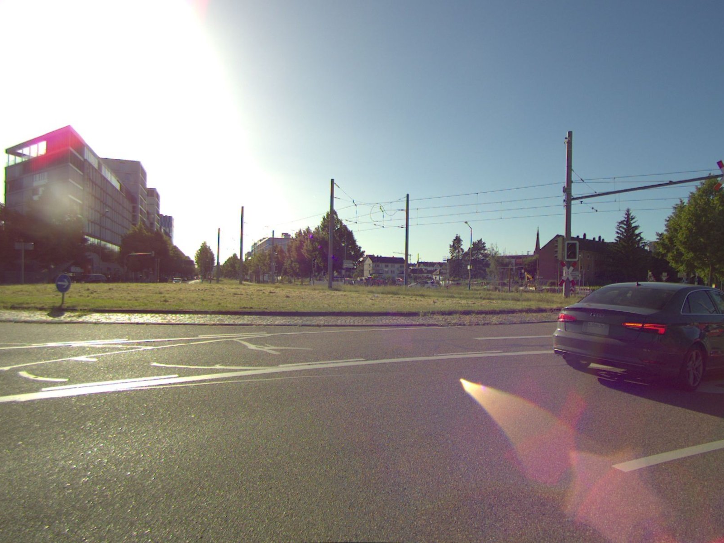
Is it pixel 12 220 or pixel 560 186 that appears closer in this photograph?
pixel 560 186

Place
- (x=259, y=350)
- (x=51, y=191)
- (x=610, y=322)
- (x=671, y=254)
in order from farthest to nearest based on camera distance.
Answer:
(x=51, y=191), (x=671, y=254), (x=259, y=350), (x=610, y=322)

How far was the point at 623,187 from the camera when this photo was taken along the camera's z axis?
861 inches

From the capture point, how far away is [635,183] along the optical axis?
21511mm

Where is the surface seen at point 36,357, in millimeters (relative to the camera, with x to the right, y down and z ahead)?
(-5005, 1266, 6771)

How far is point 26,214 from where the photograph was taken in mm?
55086

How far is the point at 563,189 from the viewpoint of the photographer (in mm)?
23235

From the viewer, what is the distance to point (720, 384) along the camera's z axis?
20.2 feet

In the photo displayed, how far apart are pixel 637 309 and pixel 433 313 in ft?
27.9

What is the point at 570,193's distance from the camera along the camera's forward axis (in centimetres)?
2310

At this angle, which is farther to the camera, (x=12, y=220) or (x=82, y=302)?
(x=12, y=220)

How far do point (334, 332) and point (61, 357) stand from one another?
5.18 metres

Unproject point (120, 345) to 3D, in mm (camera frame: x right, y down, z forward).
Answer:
(-4301, 1269, 7855)

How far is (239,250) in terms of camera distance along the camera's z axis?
1938 inches

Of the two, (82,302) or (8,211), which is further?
(8,211)

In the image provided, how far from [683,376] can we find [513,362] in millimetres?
2389

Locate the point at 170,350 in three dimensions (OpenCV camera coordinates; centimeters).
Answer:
(-321, 127, 741)

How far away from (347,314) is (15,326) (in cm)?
792

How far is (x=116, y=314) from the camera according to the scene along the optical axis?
11.6 metres

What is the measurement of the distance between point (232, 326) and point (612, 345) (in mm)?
7991

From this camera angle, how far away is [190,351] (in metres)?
7.51

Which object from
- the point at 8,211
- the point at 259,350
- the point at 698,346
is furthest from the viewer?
the point at 8,211

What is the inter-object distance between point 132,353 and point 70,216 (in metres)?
63.1
